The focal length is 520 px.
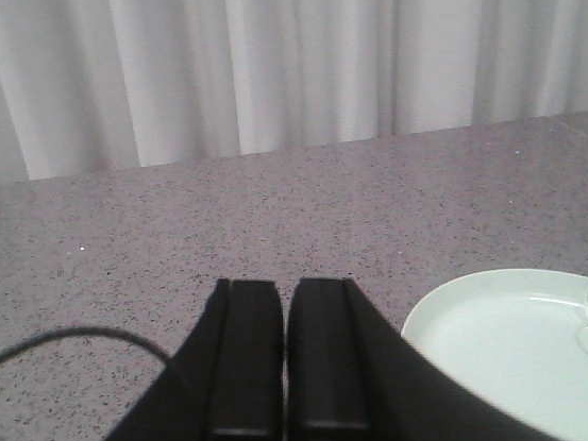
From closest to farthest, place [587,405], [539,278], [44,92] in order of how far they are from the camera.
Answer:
[587,405] → [539,278] → [44,92]

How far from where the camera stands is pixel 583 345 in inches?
13.56

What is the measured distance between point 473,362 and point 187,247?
0.27 meters

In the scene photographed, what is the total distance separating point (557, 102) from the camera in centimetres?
69.7

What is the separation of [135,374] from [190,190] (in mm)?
271

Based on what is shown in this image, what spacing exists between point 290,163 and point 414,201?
170 millimetres

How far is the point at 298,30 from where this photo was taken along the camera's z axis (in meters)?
0.64

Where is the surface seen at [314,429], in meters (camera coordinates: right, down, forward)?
(0.003, 0.030, 0.078)

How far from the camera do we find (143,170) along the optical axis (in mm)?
645

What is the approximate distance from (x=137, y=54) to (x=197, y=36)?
0.08 m

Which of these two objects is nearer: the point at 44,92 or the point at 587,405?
the point at 587,405

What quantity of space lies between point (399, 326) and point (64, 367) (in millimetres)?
233

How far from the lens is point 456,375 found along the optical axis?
33.0 cm

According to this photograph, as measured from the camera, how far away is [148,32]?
594 millimetres

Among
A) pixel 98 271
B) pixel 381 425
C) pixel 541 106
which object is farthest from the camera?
pixel 541 106

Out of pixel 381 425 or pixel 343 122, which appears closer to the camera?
pixel 381 425

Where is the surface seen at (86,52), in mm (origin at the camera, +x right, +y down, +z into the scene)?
(-251, -204, 624)

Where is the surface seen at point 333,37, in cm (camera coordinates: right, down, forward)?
(4.8, -22.4, 63.1)

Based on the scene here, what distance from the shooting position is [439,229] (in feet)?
1.59

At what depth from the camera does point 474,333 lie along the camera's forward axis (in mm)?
361

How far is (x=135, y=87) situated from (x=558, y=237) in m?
0.48

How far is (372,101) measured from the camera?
672mm

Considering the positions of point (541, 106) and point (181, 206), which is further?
point (541, 106)
